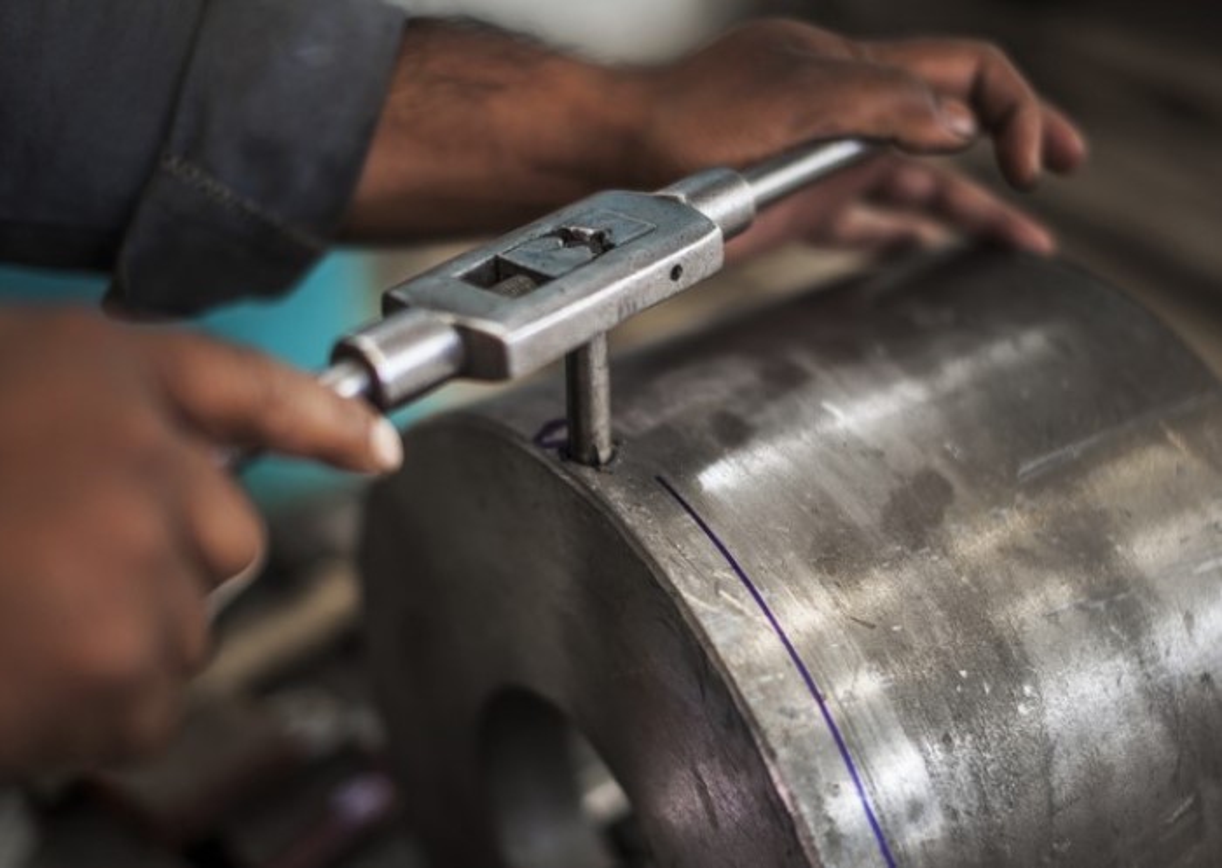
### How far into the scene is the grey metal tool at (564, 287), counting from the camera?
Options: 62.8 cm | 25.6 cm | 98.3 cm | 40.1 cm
62.8 cm

